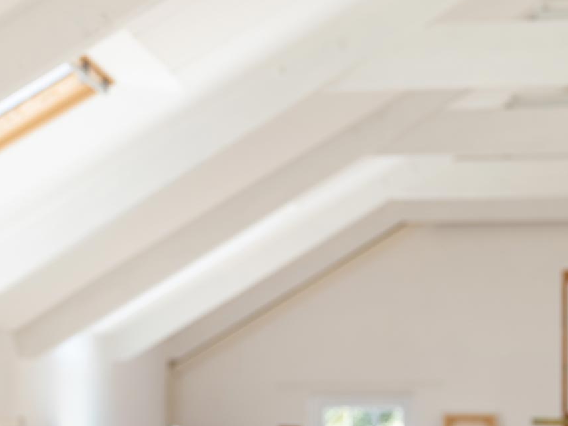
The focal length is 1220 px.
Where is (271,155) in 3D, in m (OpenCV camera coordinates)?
(-0.07, -0.29, 6.29)

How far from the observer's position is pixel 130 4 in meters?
3.37

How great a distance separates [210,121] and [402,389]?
669 centimetres

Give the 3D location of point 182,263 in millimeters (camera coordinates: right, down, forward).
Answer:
(-584, 286, 6988)

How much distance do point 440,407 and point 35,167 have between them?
7.06 meters

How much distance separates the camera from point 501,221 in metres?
11.5

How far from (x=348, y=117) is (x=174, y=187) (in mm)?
1147

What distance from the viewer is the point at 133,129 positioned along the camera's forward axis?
5220 millimetres

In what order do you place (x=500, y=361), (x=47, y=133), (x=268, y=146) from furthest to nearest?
(x=500, y=361), (x=268, y=146), (x=47, y=133)

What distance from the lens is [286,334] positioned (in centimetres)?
1174

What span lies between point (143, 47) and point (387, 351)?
7.62 meters

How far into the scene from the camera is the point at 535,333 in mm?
11498

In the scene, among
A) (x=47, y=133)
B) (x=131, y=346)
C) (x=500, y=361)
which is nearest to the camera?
(x=47, y=133)

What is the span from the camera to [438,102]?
724 centimetres

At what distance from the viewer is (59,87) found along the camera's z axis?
4751mm

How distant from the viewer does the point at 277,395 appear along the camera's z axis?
11.7 meters

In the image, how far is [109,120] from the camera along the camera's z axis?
200 inches

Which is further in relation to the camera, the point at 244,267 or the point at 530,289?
the point at 530,289

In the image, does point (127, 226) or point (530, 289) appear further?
point (530, 289)

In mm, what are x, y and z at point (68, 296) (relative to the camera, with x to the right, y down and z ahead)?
(-1240, 477, 6947)

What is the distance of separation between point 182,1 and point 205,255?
2935mm

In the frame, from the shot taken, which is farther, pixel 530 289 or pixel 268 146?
pixel 530 289

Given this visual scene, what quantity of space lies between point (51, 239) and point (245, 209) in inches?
64.2
